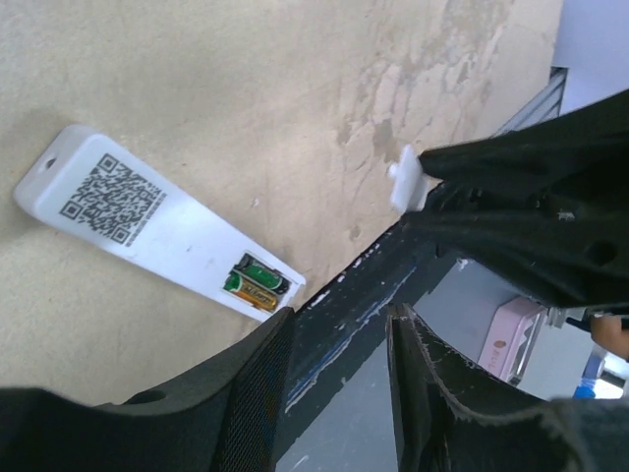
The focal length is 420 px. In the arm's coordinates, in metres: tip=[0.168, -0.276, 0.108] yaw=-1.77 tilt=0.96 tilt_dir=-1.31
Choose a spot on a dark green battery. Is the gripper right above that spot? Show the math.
Dark green battery: at (251, 267)
Where the gripper would land: (209, 242)
Error right in the picture ≈ 0.022 m
Error up in the picture ≈ -0.025 m
Picture right, in the arm's axes = (cos(yaw), sin(yaw)) = (cos(-1.77), sin(-1.77)) = (-0.198, -0.980)
Picture up, in the arm's axes = (-sin(yaw), cos(yaw)) = (0.980, -0.198)
Move = error right × picture right + error up × picture up = 0.022 × (-0.198, -0.980) + (-0.025) × (0.980, -0.198) = (-0.029, -0.017) m
New position = tip + move = (0.168, -0.276) + (-0.029, -0.017) = (0.139, -0.293) m
Distance to move = √((-0.029)² + (-0.017)²) = 0.034 m
Lined up (within 0.02 m)? 0.034 ≥ 0.02, so no
